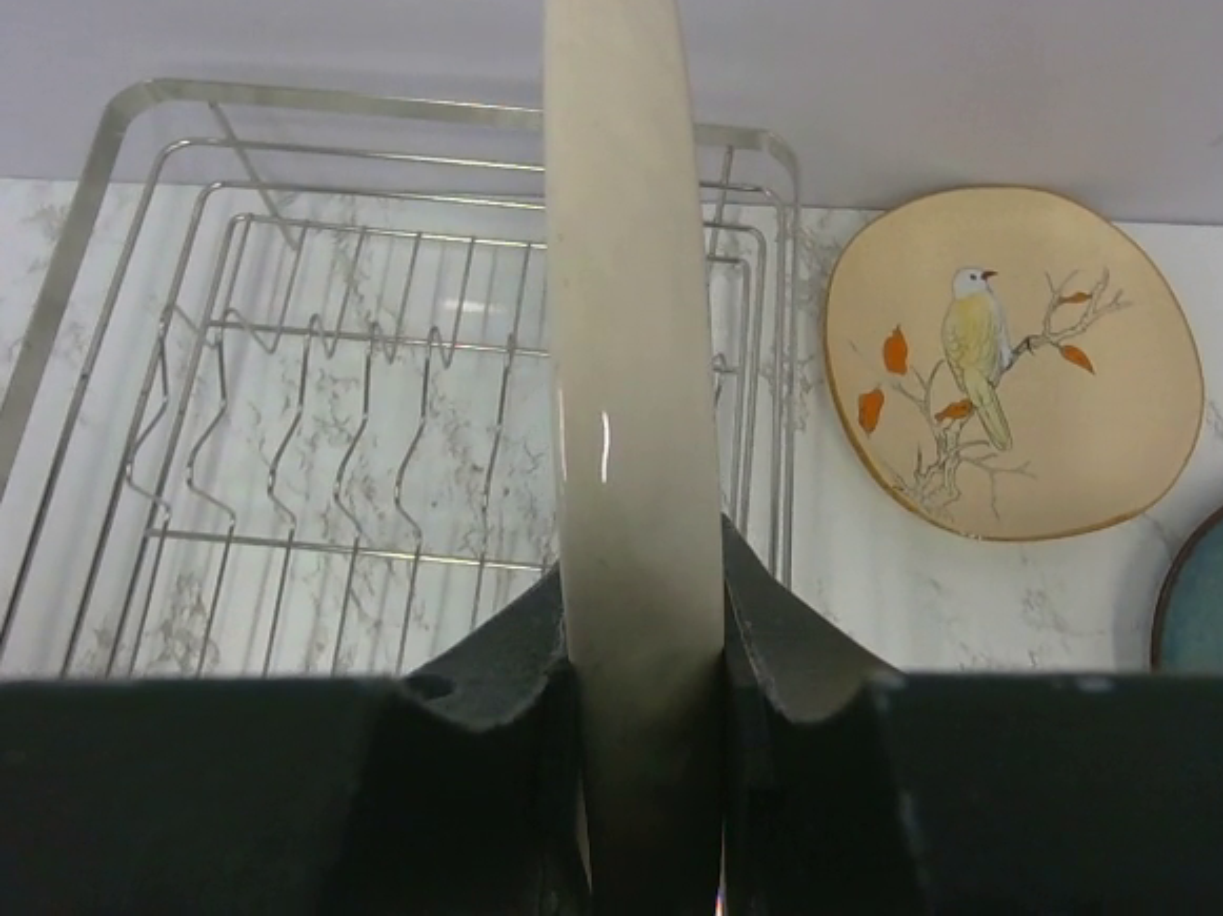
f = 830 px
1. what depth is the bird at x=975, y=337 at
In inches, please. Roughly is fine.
The range from the camera to the bird at x=975, y=337 is 18 in.
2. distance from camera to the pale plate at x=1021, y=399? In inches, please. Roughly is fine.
The camera sees the pale plate at x=1021, y=399 at a depth of 17 in.
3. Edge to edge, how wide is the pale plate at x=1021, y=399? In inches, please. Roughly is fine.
The real-world width of the pale plate at x=1021, y=399 is close to 8 in.
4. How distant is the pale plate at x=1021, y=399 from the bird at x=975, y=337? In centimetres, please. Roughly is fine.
The vector from the bird at x=975, y=337 to the pale plate at x=1021, y=399 has a length of 4 cm.
